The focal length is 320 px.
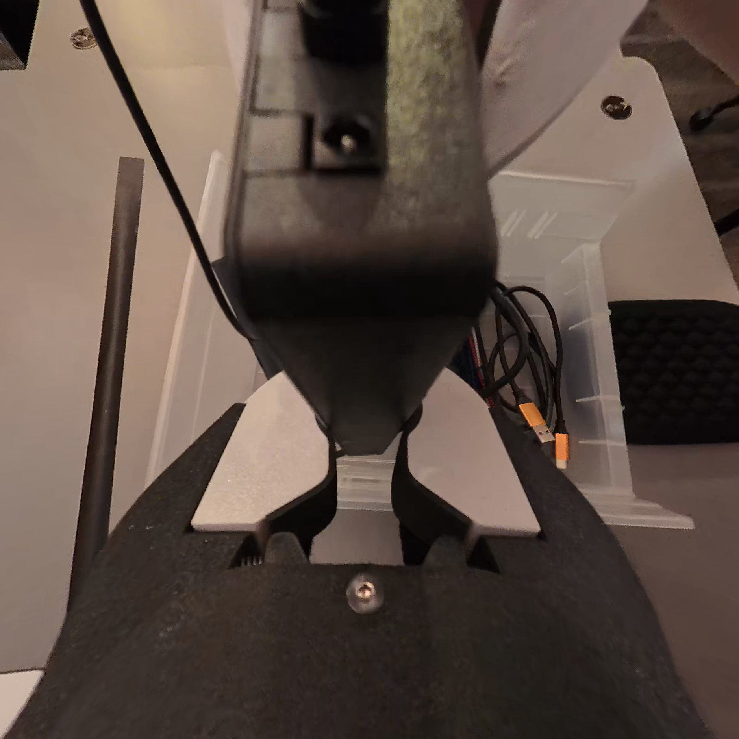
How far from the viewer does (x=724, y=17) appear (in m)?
0.102

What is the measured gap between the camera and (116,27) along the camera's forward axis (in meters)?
0.397

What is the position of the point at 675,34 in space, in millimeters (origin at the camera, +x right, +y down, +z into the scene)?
(1334, -1464, 1391)

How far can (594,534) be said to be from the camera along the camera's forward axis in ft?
0.204

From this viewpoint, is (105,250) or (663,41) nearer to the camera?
(105,250)

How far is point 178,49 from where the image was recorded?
0.387 m

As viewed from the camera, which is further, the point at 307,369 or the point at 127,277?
the point at 127,277

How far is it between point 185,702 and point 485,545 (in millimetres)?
50

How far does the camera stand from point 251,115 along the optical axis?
0.035 metres

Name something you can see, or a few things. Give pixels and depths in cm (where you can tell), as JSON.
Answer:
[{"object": "clear plastic bin", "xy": [596, 361]}, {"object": "long black usb hub", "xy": [359, 238], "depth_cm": 3.2}, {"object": "orange usb plug", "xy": [533, 420], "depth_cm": 22.4}]

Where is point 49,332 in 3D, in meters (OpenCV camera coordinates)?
(-0.279, -0.032, 0.276)

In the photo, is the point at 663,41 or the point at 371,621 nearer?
the point at 371,621

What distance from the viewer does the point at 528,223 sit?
24.6 cm

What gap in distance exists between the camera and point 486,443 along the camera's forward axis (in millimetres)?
82

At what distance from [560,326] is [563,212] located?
0.094 metres

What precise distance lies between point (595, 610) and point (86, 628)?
79mm

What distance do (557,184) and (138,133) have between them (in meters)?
0.402

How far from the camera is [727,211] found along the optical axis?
1.198 meters
